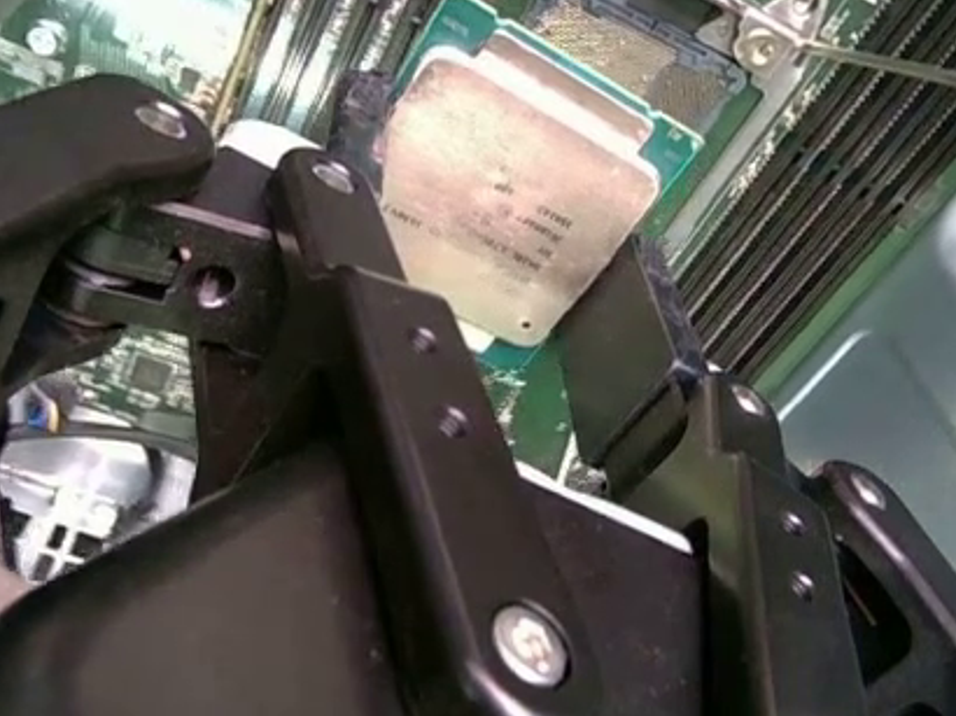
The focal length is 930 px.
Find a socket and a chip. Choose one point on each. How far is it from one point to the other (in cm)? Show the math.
Socket: pixel (637, 38), depth ≈ 20.4 cm
Chip: pixel (523, 201), depth ≈ 14.6 cm
Gap in the image plane ≈ 5.4 cm
Depth gap = 20.4 - 14.6 = 5.8 cm
Total distance = sqrt(gap in the image plane^2 + depth gap^2) = sqrt(5.4^2 + 5.8^2) = 7.9 cm
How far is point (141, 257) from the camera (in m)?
0.104
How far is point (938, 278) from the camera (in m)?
0.225
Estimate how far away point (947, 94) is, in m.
0.208
